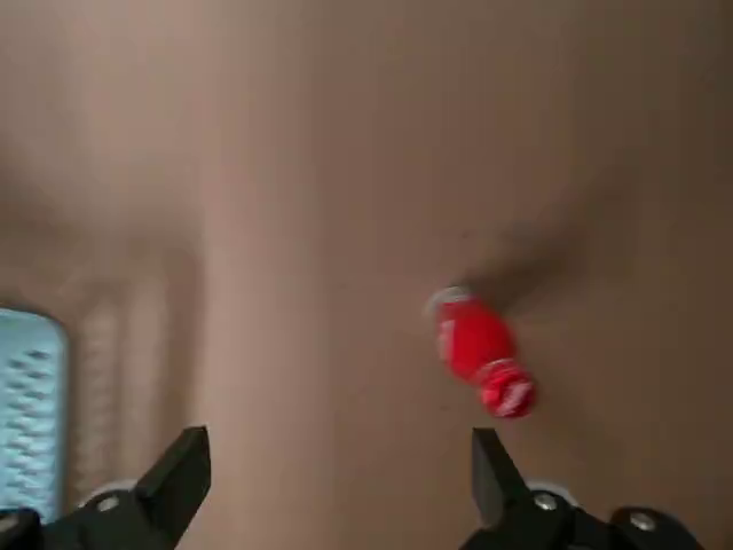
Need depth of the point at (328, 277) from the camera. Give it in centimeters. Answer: 42.2
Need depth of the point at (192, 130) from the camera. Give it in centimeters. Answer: 40.5
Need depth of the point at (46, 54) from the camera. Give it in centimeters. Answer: 40.0
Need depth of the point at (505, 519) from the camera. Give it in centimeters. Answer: 9.2
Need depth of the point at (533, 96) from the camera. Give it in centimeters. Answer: 38.9
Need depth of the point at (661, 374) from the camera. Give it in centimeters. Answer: 42.4
